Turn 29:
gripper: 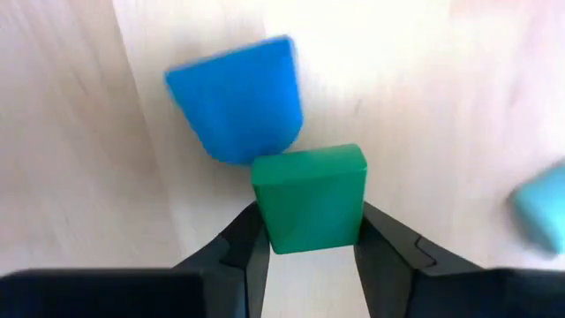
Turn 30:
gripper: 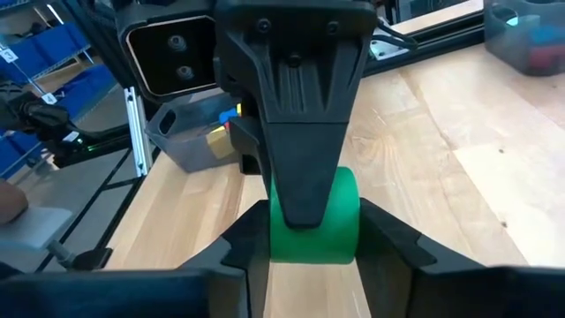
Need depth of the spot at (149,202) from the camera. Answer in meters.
0.40

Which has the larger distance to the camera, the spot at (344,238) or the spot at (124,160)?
spot at (124,160)

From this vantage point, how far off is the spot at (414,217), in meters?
0.25

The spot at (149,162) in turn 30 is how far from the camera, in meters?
0.48

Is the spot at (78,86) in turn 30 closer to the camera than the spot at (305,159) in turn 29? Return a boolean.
false

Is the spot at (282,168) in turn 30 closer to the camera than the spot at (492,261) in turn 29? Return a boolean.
true

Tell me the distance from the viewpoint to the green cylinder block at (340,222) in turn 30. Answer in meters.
0.09

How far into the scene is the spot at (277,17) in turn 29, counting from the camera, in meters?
0.10

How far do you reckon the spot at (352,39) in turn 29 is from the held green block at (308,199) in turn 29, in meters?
0.06

